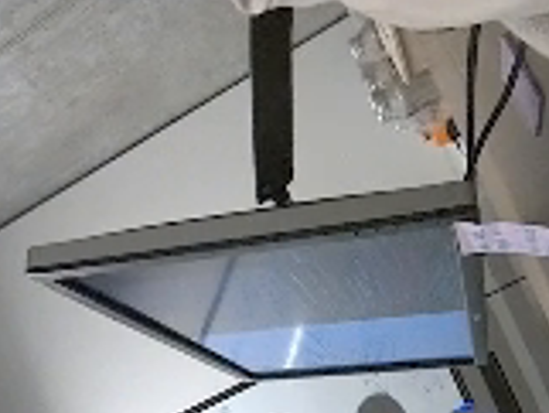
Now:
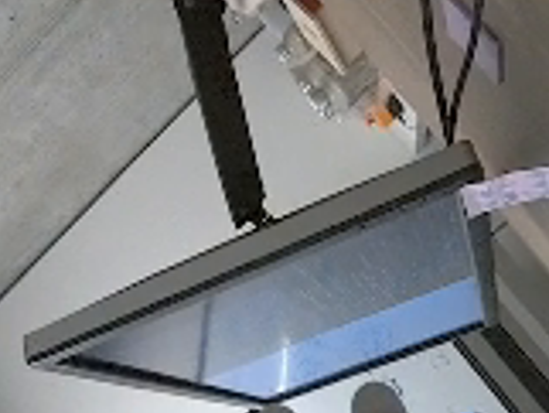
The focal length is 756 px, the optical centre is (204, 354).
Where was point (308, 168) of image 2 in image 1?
[360, 163]
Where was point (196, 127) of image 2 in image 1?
[248, 98]
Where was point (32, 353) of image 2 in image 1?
[35, 263]
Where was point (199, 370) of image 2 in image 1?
[202, 332]
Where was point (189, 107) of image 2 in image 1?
[257, 74]
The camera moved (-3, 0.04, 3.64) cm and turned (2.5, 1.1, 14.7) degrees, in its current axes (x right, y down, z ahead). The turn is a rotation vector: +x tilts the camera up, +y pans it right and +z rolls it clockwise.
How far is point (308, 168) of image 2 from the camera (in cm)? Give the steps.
Same point in image 1: (360, 163)
Lens distortion: small, but non-square pixels can throw off triangulation
Estimated depth ≈ 218.1 cm
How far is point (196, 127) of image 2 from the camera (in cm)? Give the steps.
Same point in image 1: (248, 98)
Lens distortion: small, but non-square pixels can throw off triangulation
Estimated depth ≈ 231.2 cm
